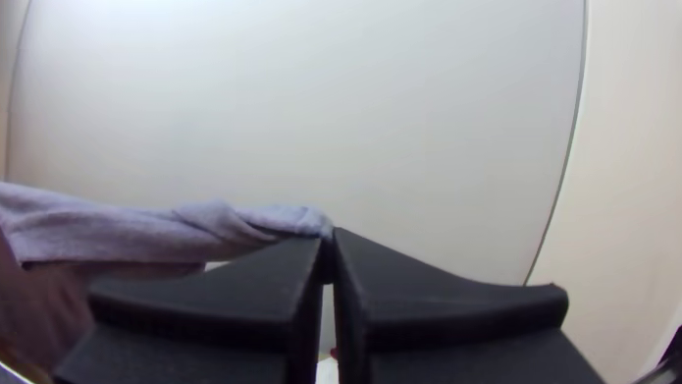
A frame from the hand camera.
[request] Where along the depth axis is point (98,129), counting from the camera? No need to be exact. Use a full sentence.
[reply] The depth of point (98,129) is 0.78 metres.
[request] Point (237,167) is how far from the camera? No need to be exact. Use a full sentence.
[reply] The camera sees point (237,167) at a depth of 0.78 metres.
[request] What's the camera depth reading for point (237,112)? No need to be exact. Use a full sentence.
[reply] Point (237,112) lies at roughly 0.75 metres from the camera.
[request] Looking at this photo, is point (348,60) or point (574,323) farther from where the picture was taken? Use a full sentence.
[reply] Given point (348,60) and point (574,323), the farther one from the lens is point (574,323).
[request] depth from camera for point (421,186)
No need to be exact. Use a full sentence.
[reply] From the lens, point (421,186) is about 0.76 metres away.
